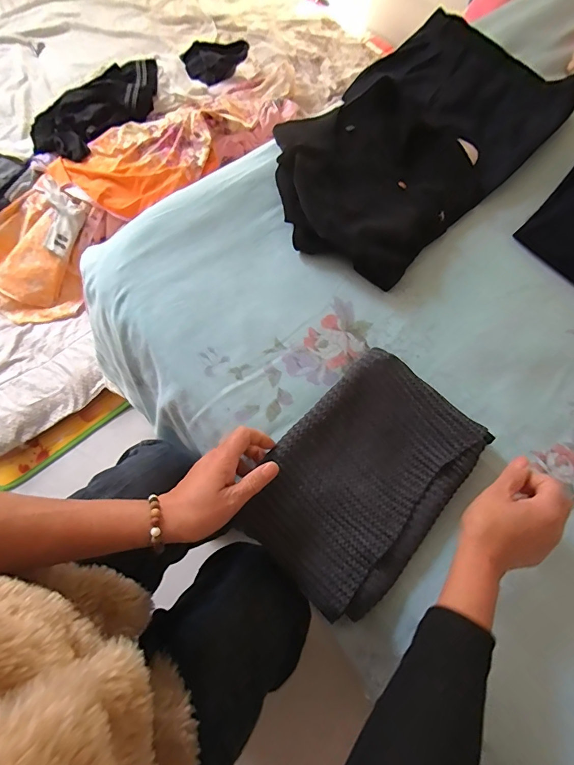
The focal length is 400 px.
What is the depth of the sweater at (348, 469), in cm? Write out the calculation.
Edges: (435, 390), (287, 573)
Actual size ~ 26.4 cm
Apparent size = sqrt((435 - 287)**2 + (573 - 390)**2) = 235 px
Distance = focal length * actual size / apparent size = 400 * 26.4 / 235 = 44.9 cm
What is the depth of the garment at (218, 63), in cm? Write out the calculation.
Edges: (180, 58), (247, 56)
Actual size ~ 21.2 cm
Apparent size = sqrt((247 - 180)**2 + (58 - 56)**2) = 67 px
Distance = focal length * actual size / apparent size = 400 * 21.2 / 67 = 126.6 cm
